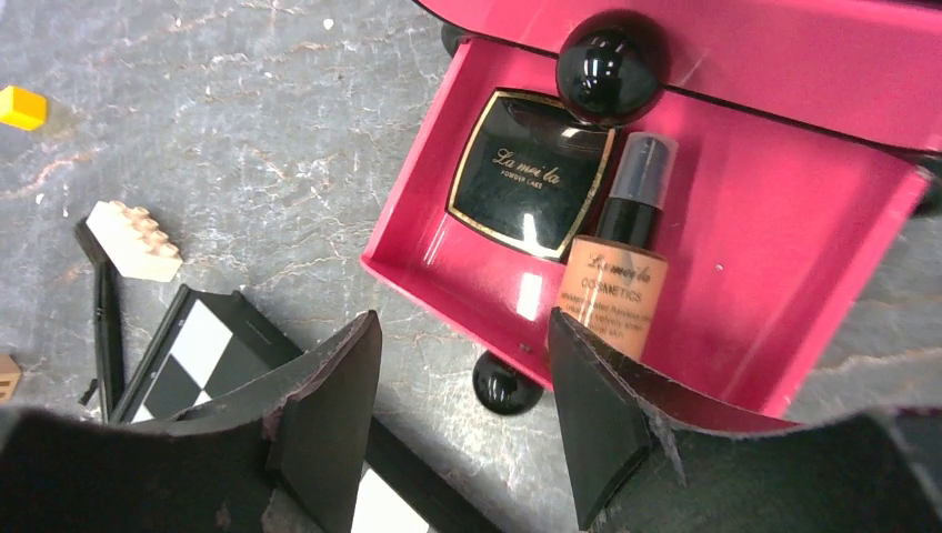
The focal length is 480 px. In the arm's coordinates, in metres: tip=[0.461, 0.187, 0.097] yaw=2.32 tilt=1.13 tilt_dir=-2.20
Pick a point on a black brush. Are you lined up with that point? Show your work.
Black brush: pixel (109, 347)
Where the gripper would land if lowered vertically: (517, 333)
Gap right in the picture ≈ -0.307 m
Gap up in the picture ≈ 0.000 m
Picture right, in the arm's axes = (cos(yaw), sin(yaw)) = (cos(2.32), sin(2.32)) = (-0.681, 0.732)
Picture up, in the arm's axes = (-sin(yaw), cos(yaw)) = (-0.732, -0.681)
Move = gap right * picture right + gap up * picture up = -0.307 * (-0.681, 0.732) + 0.000 * (-0.732, -0.681) = (0.209, -0.225) m
Target = tip + move = (0.461, 0.187) + (0.209, -0.225) = (0.670, -0.038) m
Distance to move = sqrt(0.209^2 + (-0.225)^2) = 0.307 m
Lined up (within 0.02 m)? 0.307 >= 0.02, so no
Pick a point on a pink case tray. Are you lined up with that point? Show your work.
Pink case tray: pixel (793, 200)
Where the gripper would land if lowered vertically: (517, 333)
Gap right in the picture ≈ 0.107 m
Gap up in the picture ≈ 0.046 m
Picture right, in the arm's axes = (cos(yaw), sin(yaw)) = (cos(2.32), sin(2.32)) = (-0.681, 0.732)
Picture up, in the arm's axes = (-sin(yaw), cos(yaw)) = (-0.732, -0.681)
Move = gap right * picture right + gap up * picture up = 0.107 * (-0.681, 0.732) + 0.046 * (-0.732, -0.681) = (-0.107, 0.047) m
Target = tip + move = (0.461, 0.187) + (-0.107, 0.047) = (0.354, 0.234) m
Distance to move = sqrt((-0.107)^2 + 0.047^2) = 0.117 m
Lined up (within 0.02 m)? 0.117 >= 0.02, so no
